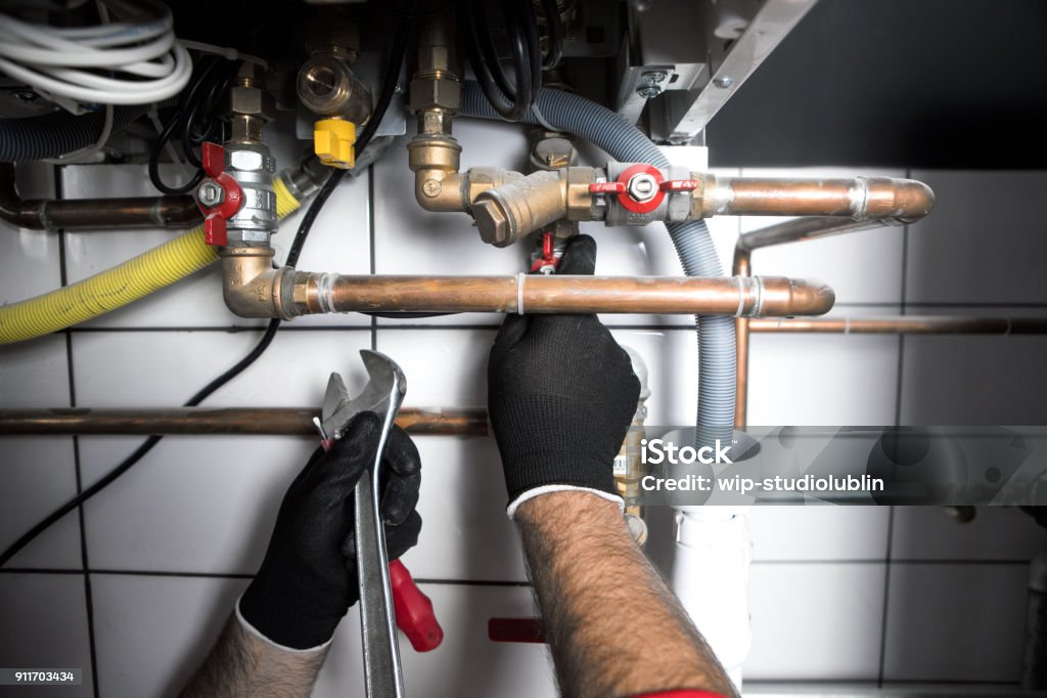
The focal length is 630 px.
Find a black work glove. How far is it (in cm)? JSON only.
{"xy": [560, 398], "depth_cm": 39.3}
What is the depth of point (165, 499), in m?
0.51
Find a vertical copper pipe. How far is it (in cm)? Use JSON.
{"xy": [740, 346], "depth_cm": 47.4}
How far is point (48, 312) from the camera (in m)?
0.44
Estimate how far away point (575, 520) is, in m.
0.36
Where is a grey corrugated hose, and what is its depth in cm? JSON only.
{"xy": [682, 235], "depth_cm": 40.8}
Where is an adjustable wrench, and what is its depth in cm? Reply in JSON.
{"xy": [374, 534], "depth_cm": 39.0}
